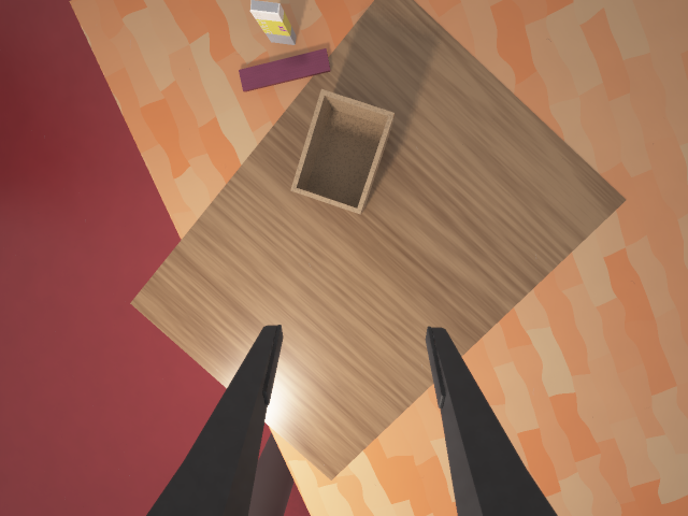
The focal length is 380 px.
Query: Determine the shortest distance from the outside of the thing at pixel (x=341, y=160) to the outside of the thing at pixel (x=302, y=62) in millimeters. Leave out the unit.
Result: 27
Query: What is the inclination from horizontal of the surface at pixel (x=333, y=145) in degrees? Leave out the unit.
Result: 0
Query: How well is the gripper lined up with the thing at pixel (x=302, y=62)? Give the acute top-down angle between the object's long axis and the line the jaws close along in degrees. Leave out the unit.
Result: 11
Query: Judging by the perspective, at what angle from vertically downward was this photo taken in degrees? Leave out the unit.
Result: 10
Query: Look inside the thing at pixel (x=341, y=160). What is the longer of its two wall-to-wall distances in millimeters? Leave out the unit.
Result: 76
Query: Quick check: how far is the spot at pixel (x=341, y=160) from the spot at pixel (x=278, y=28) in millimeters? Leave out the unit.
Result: 118
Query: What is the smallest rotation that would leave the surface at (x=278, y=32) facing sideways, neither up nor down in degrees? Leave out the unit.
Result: 0
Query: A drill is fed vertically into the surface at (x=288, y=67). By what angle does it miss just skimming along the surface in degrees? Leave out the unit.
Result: 90
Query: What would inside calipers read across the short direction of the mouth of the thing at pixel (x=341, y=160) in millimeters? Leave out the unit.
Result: 54
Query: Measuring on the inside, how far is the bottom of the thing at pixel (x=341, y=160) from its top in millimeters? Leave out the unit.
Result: 43
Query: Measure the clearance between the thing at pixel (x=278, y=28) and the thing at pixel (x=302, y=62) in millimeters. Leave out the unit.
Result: 10
